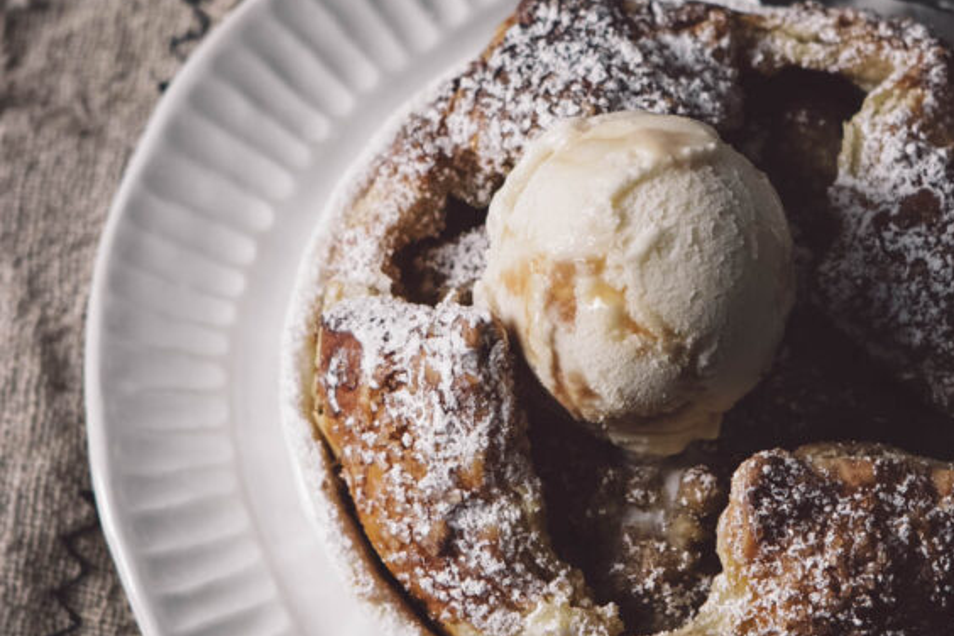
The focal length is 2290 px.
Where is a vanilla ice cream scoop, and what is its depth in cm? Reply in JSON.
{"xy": [641, 273], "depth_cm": 33.2}
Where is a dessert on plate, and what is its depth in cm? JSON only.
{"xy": [706, 366], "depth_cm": 33.6}
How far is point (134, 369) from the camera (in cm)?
40.8
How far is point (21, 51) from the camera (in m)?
0.445
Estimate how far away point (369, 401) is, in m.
0.353
